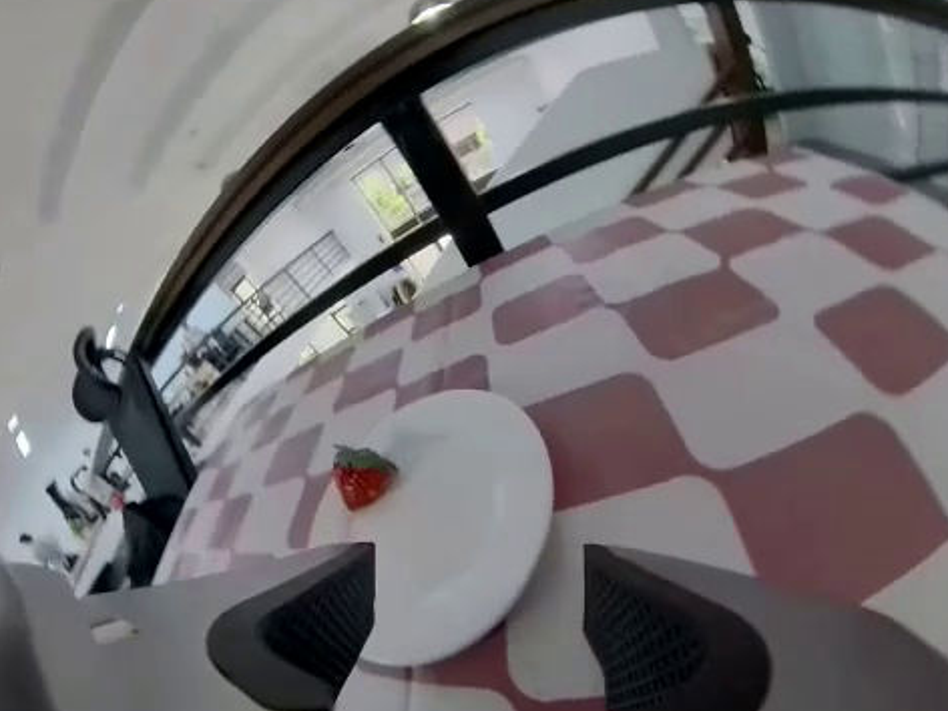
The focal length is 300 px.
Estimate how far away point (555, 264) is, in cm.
26.3
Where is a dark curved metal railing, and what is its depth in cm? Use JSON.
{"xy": [434, 175], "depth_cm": 33.8}
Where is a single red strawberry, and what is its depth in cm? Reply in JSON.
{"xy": [362, 475], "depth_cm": 18.1}
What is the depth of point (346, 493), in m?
0.180
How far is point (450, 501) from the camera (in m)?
0.155
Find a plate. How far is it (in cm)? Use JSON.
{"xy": [448, 519], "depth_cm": 14.8}
